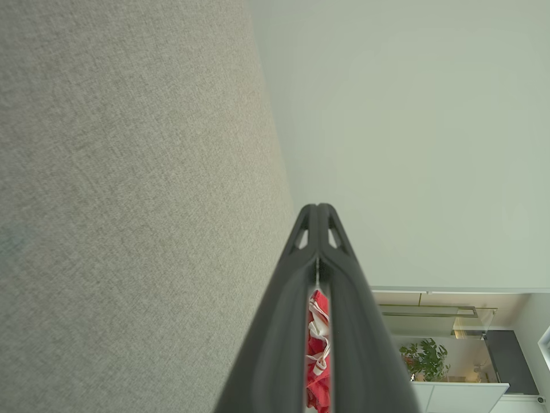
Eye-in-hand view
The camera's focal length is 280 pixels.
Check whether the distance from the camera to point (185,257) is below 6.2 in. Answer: nope
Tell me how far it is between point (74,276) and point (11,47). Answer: around 4.3 in
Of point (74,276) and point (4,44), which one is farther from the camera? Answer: point (74,276)
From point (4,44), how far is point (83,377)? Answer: around 6.5 in
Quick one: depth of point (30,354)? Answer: around 5.4 in
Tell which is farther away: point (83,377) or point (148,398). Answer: point (148,398)
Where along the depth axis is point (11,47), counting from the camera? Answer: around 5.0 in
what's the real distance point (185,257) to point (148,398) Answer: around 3.8 in
